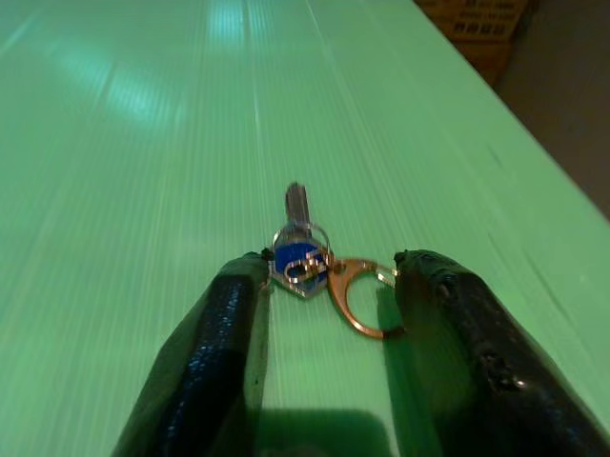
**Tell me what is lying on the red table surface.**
The surface is green; a key on a ring is on it.

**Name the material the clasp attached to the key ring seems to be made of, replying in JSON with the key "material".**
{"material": "metal"}

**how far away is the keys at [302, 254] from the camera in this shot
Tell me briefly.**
Approximately 123 mm.

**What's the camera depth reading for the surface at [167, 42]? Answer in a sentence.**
The depth is 217 mm.

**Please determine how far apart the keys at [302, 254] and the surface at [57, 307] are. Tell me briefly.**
About 71 mm.

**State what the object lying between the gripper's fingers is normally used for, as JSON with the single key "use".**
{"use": "opening a lock"}

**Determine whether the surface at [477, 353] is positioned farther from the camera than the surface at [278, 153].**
no

